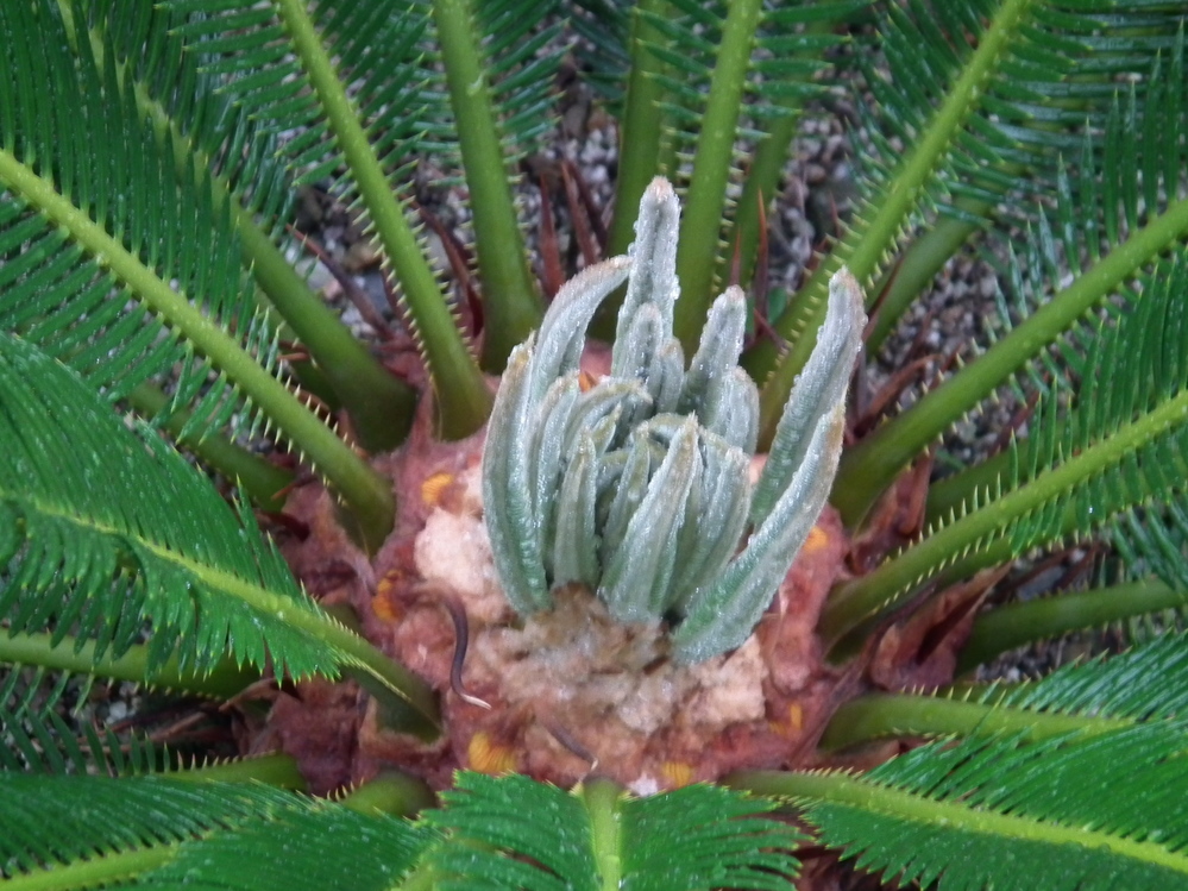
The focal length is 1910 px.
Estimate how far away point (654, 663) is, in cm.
86.2
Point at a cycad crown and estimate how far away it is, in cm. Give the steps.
Location: (658, 453)
Edge pixels: (618, 617), (672, 189)
Size in the image = √((672 − 618)² + (617 − 189)²) = 431 px
True size ≈ 18.0 cm
Distance from the camera = focal length × true size ÷ size in the image = 1910 × 18.0 ÷ 431 = 79.8 cm
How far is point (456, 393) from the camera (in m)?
0.93
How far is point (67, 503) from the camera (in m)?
0.70
